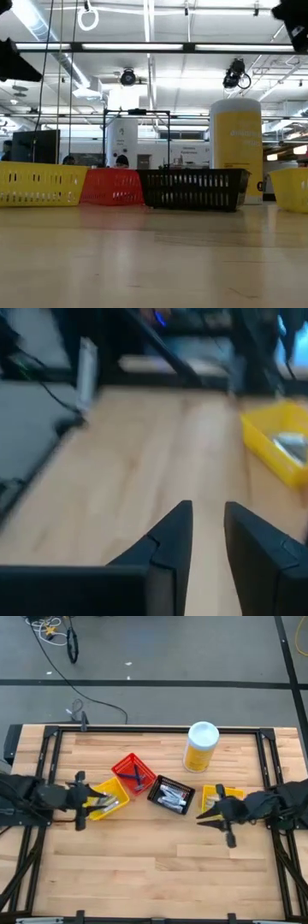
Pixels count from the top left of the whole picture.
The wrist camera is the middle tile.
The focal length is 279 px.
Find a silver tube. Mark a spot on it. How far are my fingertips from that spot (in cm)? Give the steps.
Where the fingertips would meet: pixel (215, 511), depth ≈ 10.9 cm
Silver tube: pixel (291, 444), depth ≈ 46.6 cm
Forward = object depth − fingertip depth = 46.6 − 10.9 = 35.7 cm
Right of the fingertips ≈ 16.3 cm
Down from the fingertips ≈ -5.1 cm
Distance = √(forward² + right² + down²) = √(35.7² + 16.3² + (-5.1)²) = 39.6 cm
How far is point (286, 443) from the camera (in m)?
0.47
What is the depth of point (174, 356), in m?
0.62
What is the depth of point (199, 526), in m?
0.37
